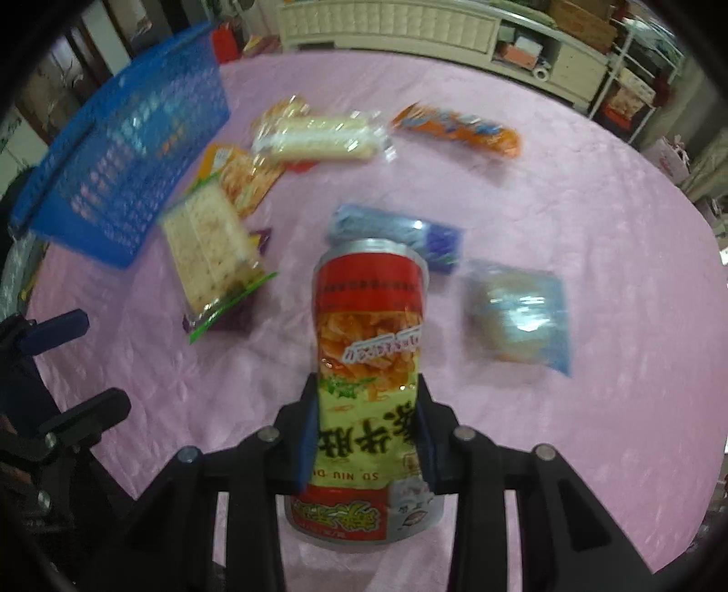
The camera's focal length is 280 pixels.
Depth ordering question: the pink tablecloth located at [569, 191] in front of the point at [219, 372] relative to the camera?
nope
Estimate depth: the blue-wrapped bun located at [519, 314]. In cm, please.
roughly 14.1cm
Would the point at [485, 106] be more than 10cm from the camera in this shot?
yep
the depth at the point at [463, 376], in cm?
roughly 14.1cm
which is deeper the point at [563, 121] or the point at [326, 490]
the point at [563, 121]
